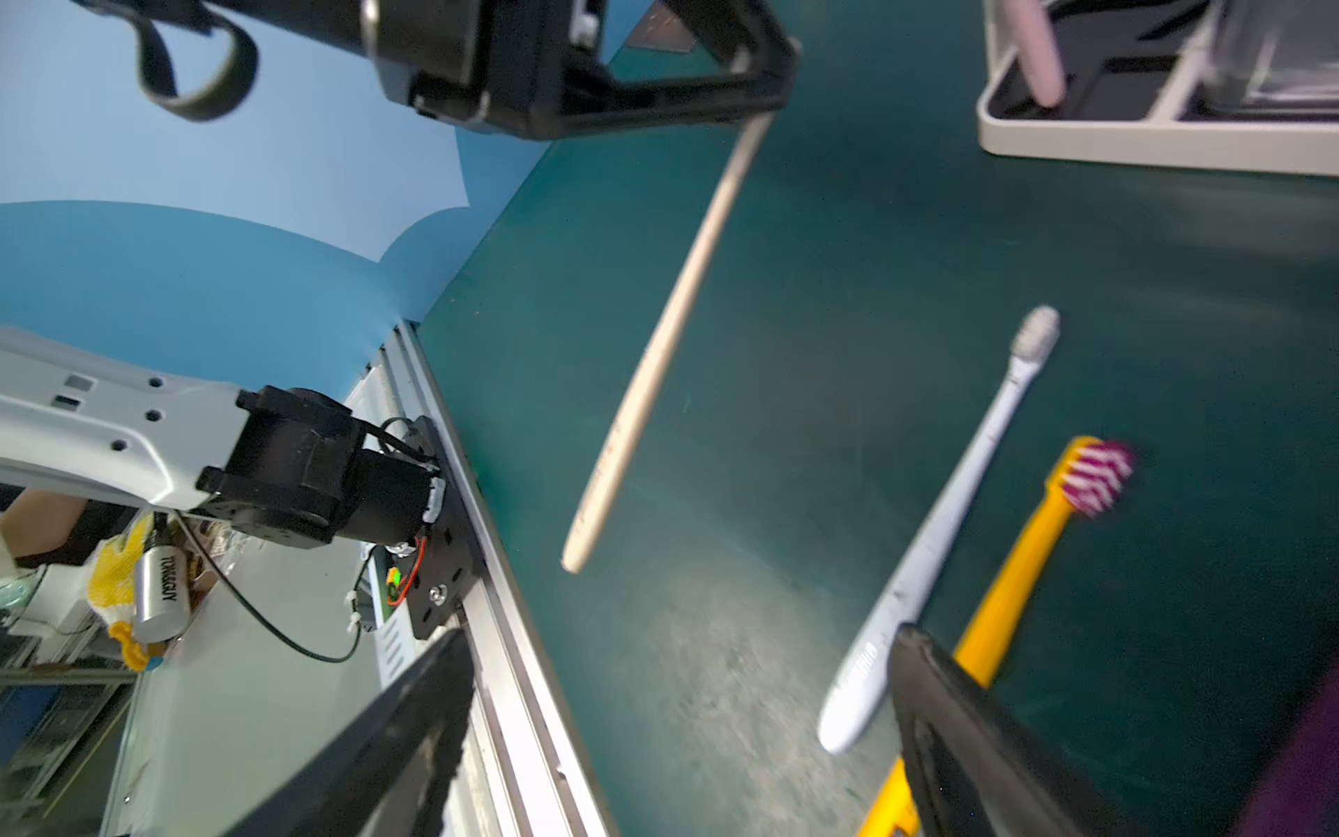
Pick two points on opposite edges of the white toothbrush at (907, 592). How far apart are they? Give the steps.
Physical span ≈ 18.8 cm
Opposite edges: (828, 751), (1050, 306)
Span in pixels = √((1050 − 828)² + (751 − 306)²) = 497 px
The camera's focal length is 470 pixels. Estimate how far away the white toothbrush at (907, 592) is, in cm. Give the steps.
Distance from the camera = focal length × physical span / span in pixels = 470 × 18.8 / 497 = 17.8 cm
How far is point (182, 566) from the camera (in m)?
0.602
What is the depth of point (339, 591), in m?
0.427
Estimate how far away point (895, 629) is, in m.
0.182
